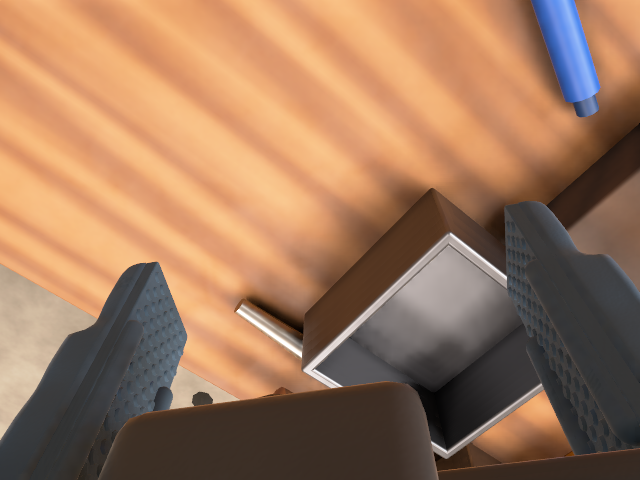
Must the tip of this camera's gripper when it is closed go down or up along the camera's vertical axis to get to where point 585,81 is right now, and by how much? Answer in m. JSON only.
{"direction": "up", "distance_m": 0.081}

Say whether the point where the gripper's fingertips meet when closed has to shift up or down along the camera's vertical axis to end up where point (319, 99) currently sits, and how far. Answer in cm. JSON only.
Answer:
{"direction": "up", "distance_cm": 7.9}

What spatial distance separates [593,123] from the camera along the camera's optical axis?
27.6 centimetres

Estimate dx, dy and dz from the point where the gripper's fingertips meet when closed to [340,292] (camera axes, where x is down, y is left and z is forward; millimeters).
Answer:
(19, -7, 152)

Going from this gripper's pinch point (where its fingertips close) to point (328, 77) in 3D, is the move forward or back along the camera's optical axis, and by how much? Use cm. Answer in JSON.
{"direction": "forward", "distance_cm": 10.9}

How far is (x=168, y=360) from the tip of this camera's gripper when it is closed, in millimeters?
51

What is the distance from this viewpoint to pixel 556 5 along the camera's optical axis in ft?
0.771

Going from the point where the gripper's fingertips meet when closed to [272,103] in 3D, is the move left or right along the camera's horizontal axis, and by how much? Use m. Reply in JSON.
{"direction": "left", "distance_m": 0.027}

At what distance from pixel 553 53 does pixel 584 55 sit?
0.013m

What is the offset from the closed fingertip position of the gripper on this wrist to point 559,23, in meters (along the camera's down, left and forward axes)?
(-0.103, -0.099, 0.081)

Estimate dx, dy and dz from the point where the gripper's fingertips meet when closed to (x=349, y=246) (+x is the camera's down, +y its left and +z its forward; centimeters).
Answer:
(-0.6, -1.3, 15.6)

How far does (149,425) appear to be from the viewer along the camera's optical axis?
0.055m

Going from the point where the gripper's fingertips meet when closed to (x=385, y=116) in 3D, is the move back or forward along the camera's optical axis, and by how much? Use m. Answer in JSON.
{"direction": "forward", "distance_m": 0.118}

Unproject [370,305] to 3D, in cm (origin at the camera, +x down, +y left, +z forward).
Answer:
(3.2, -2.5, 27.3)

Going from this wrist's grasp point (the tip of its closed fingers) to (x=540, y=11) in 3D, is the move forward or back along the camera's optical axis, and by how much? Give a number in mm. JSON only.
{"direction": "forward", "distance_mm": 82}

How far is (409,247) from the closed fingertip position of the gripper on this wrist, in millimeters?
122

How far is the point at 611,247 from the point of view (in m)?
0.277

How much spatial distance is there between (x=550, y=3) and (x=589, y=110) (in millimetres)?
55

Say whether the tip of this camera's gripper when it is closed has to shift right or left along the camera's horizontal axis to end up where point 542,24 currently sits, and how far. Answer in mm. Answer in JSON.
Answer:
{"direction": "right", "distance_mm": 93}

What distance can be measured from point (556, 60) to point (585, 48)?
1.2 cm
